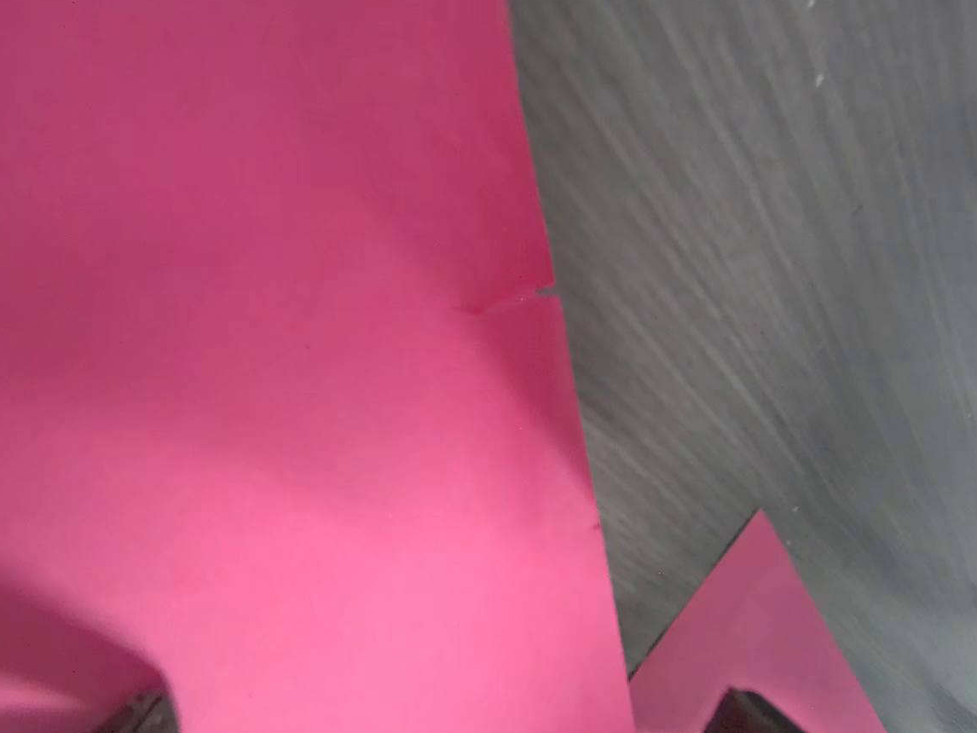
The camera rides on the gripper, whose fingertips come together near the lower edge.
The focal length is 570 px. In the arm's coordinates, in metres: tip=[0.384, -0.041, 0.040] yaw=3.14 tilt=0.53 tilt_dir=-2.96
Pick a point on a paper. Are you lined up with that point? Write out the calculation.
Paper: pixel (222, 356)
Spot straight below the gripper: (383, 651)
Offset right in the picture ≈ -0.022 m
Offset up in the picture ≈ 0.059 m
Picture right, in the arm's axes = (cos(yaw), sin(yaw)) = (cos(3.14), sin(3.14)) = (-1.000, 0.002)
Picture up, in the arm's axes = (-sin(yaw), cos(yaw)) = (-0.002, -1.000)
Move = offset right × picture right + offset up × picture up = -0.022 × (-1.000, 0.002) + 0.059 × (-0.002, -1.000) = (0.022, -0.059) m
Target = tip + move = (0.384, -0.041) + (0.022, -0.059) = (0.406, -0.100) m
Length of the move = √(0.022² + (-0.059)²) = 0.063 m
Lined up (within 0.02 m)? 0.063 ≥ 0.02, so no
